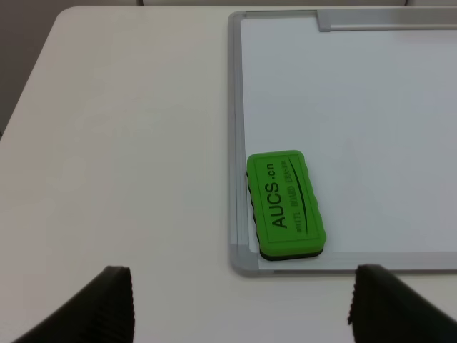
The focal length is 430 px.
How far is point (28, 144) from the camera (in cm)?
44.6
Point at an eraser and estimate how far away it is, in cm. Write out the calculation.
Position in the image: (288, 218)
Edges: (253, 210), (316, 199)
Size in pixels = √((316 - 253)² + (210 - 199)²) = 64 px
Physical size ≈ 5.6 cm
Depth = focal length · physical size / size in pixels = 430 · 5.6 / 64 = 37.6 cm
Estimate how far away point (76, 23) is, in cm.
57.1
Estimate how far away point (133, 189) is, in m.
0.414
